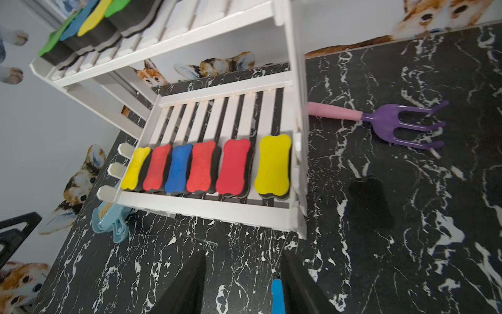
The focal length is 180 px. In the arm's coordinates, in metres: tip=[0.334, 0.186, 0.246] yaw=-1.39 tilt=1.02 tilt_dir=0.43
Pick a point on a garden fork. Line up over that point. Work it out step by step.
Garden fork: at (385, 122)
Where the gripper would land: (297, 263)
Gap right in the picture ≈ 0.182 m
Gap up in the picture ≈ 0.202 m
Picture right, in the arm's axes = (cos(yaw), sin(yaw)) = (cos(-1.39), sin(-1.39)) = (0.180, -0.984)
Picture up, in the arm's axes = (-sin(yaw), cos(yaw)) = (0.984, 0.180)
Move = gap right × picture right + gap up × picture up = 0.182 × (0.180, -0.984) + 0.202 × (0.984, 0.180) = (0.232, -0.143) m
Target = tip + move = (0.334, 0.186) + (0.232, -0.143) = (0.566, 0.043) m
Distance to move = √(0.232² + (-0.143)²) = 0.273 m
Lined up to begin with (within 0.02 m)? 0.273 ≥ 0.02, so no
